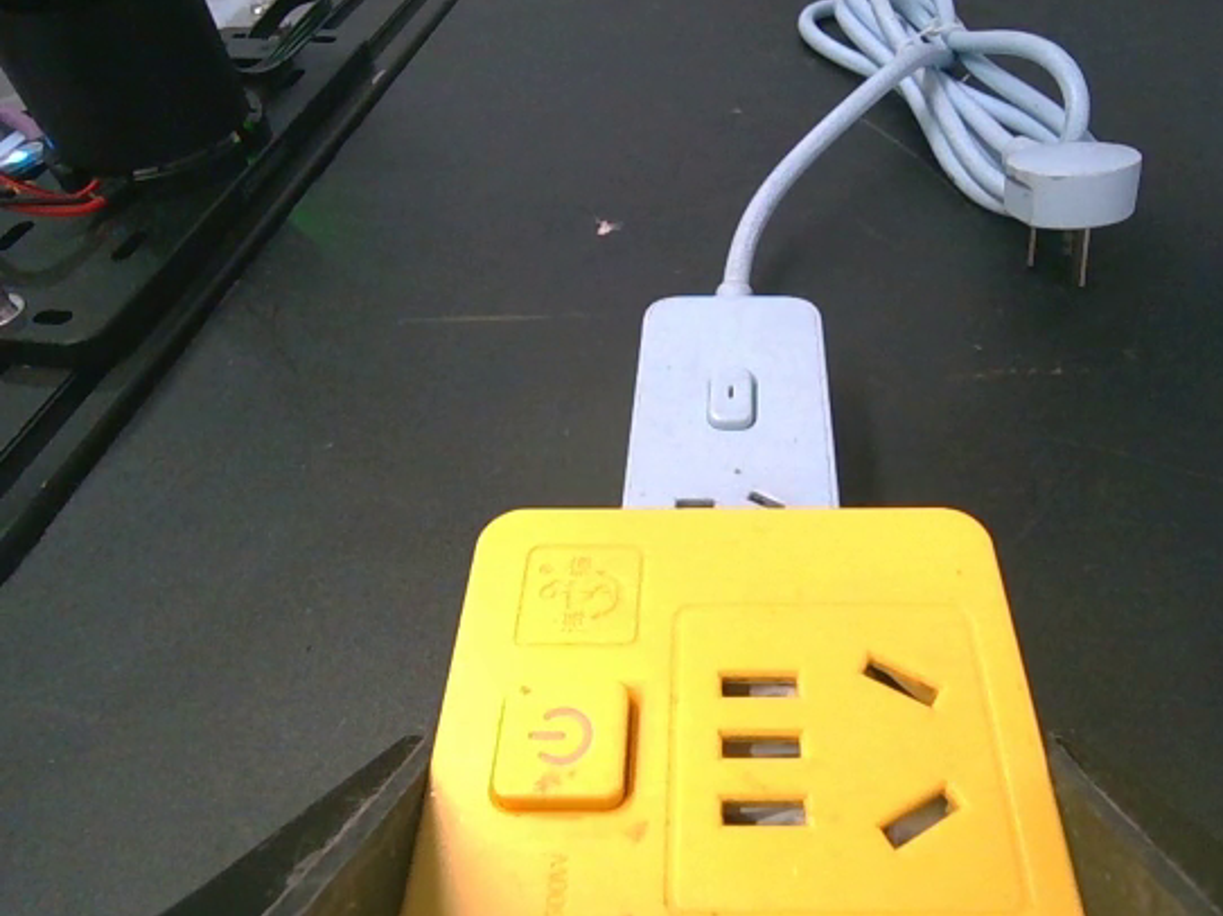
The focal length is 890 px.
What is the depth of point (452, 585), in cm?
19.8
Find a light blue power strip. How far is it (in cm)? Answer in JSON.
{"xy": [729, 395], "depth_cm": 19.0}
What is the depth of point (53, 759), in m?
0.173
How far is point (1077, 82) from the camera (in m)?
0.275
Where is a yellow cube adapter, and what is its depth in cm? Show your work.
Pixel: (745, 768)
Opposite edges: (432, 762), (1043, 762)
Span in the image = 1043 - 432 = 611 px
Physical span: about 5.7 cm
Distance from the camera = focal length * physical span / span in the image = 890 * 5.7 / 611 = 8.3 cm
